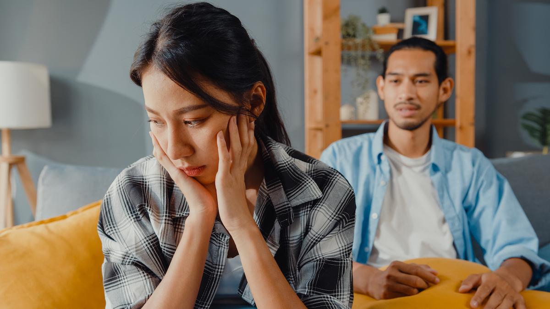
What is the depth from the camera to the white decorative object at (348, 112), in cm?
271.7
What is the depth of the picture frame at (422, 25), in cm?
284.0
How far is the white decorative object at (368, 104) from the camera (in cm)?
276.2
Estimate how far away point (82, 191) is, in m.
1.533
